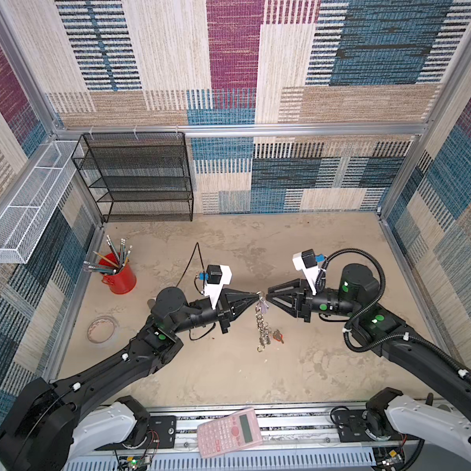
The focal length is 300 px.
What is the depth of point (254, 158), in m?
1.072
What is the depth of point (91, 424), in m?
0.531
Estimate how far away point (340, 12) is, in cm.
73.0
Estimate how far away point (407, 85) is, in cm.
87.5
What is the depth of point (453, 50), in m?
0.806
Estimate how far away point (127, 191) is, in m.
1.163
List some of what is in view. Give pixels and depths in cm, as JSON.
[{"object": "tape roll", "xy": [100, 329], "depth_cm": 93.1}, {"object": "red pencil cup", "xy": [119, 275], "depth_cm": 94.1}, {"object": "black wire mesh shelf", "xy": [132, 177], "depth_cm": 111.8}, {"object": "pink calculator", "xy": [233, 433], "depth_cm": 73.7}, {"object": "white wire mesh basket", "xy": [10, 241], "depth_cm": 71.1}]
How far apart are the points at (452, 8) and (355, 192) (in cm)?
59.3
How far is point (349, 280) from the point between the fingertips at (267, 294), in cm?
19.1
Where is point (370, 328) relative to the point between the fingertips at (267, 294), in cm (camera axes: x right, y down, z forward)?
18.3, 4.5, -12.2
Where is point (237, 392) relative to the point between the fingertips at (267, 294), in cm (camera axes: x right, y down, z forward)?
-6.9, 28.8, 11.7
